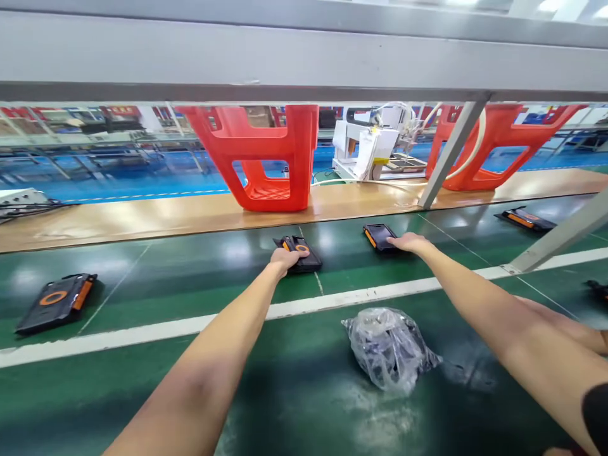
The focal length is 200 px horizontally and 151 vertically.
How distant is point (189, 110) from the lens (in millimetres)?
589

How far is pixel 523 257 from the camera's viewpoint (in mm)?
505

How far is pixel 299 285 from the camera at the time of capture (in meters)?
0.528

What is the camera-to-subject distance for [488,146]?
32.08 inches

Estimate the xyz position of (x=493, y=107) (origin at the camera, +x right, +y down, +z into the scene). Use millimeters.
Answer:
(713, -600, 694)

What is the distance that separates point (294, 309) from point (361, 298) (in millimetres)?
161

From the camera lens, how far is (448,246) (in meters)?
0.675

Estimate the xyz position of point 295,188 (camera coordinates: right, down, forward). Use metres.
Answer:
(-0.029, -0.200, 0.761)

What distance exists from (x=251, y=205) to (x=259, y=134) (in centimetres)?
47.4

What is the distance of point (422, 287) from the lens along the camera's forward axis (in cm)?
49.0

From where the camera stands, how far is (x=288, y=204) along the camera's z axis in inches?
32.23

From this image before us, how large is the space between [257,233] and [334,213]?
0.458 m

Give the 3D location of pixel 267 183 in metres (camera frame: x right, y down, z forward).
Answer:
(-0.202, -0.333, 1.147)

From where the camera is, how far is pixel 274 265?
1.432 feet

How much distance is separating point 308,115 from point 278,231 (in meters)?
0.557

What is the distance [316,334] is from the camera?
0.406 meters

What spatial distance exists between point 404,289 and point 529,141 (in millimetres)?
1037

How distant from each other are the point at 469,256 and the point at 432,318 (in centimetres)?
35.3
